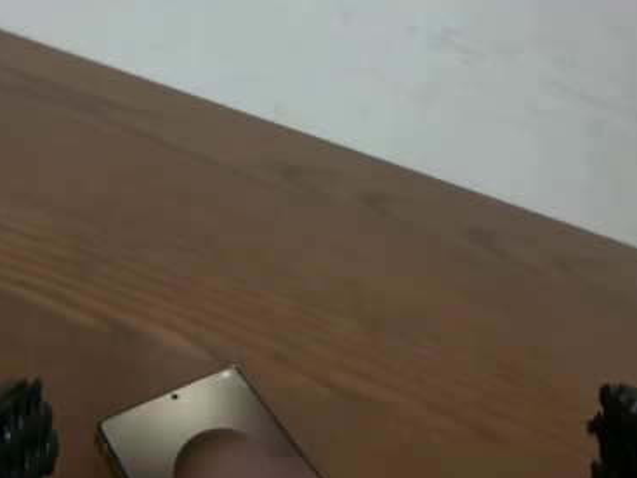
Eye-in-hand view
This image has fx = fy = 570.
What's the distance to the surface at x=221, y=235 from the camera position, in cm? about 41.5 centimeters
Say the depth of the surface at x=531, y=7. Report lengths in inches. about 20.6 inches
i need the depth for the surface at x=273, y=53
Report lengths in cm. about 56.0 centimeters
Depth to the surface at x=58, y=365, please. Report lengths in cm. about 28.5 centimeters
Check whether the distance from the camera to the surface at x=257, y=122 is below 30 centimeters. no
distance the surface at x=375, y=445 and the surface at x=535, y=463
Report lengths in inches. about 4.1 inches
